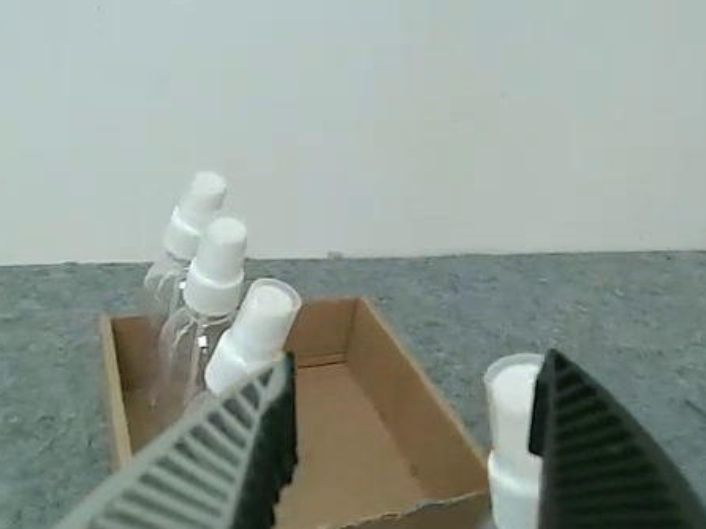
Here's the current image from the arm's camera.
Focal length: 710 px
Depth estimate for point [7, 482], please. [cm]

36.1 cm

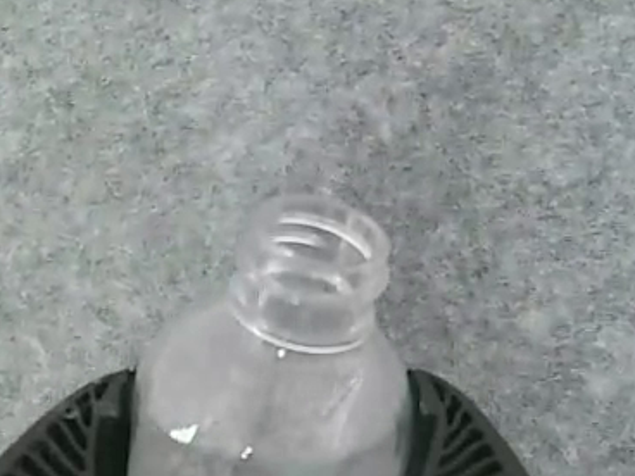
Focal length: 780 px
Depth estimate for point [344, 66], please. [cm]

27.6 cm

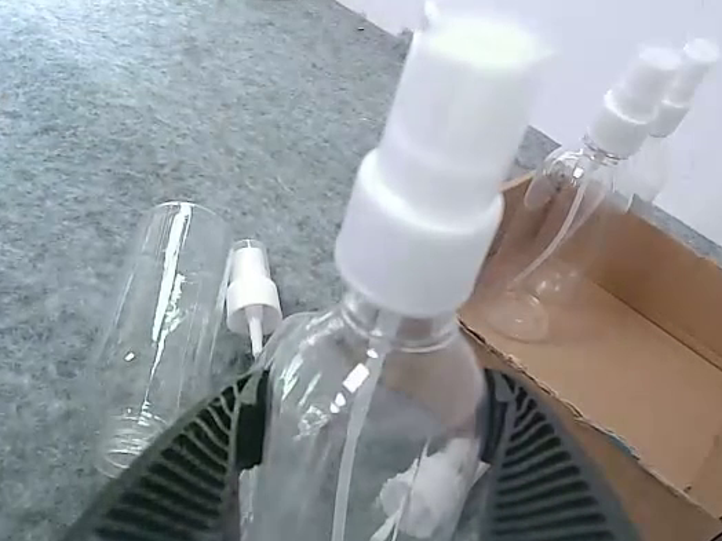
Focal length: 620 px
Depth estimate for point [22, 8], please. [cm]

45.0 cm

